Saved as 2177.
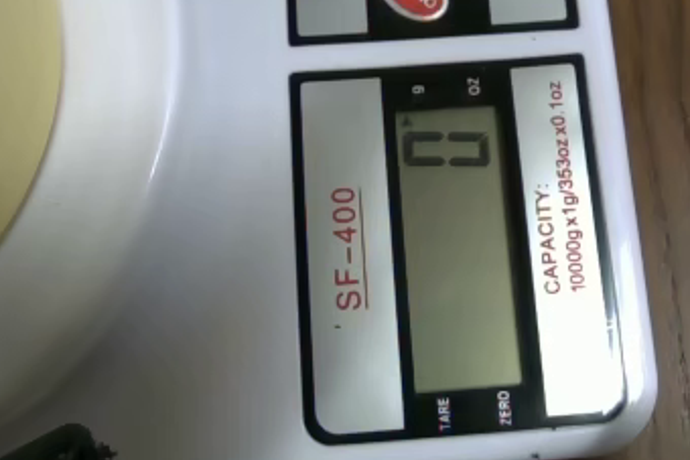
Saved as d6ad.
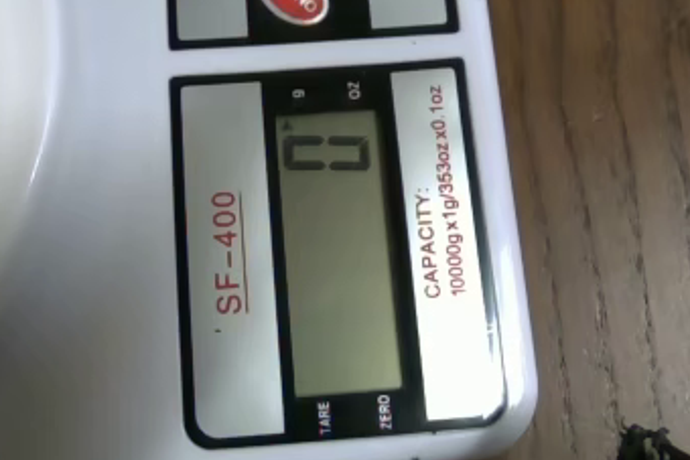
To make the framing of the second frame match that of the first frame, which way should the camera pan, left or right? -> Left
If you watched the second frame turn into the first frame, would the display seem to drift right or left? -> Right
